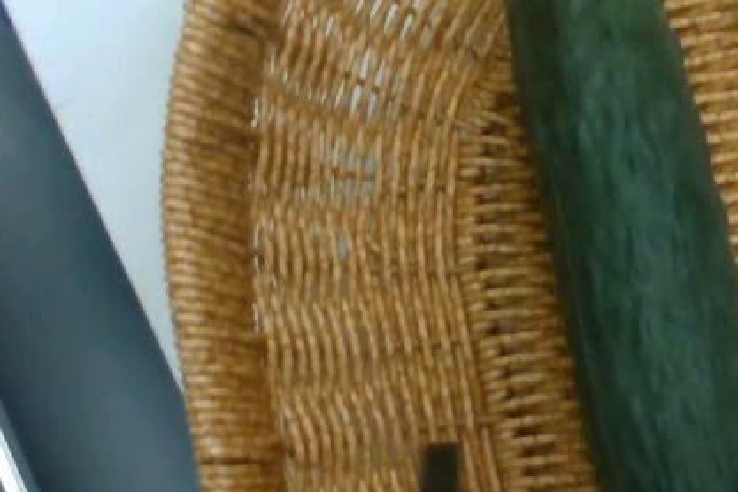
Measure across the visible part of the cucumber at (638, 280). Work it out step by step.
True size ≈ 3.7 cm
Endpoints: (564, 299), (731, 258)
Size in pixels = √((731 - 564)² + (299 - 258)²) = 172 px
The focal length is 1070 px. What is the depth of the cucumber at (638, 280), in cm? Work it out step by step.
Depth = focal length × true size / size in pixels = 1070 × 3.7 / 172 = 23.0 cm
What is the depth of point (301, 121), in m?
0.265
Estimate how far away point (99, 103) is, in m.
0.344
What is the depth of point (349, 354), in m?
0.267
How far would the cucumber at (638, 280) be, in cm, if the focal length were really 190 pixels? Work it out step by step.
Depth = focal length × true size / size in pixels = 190 × 3.7 / 172 = 4.1 cm
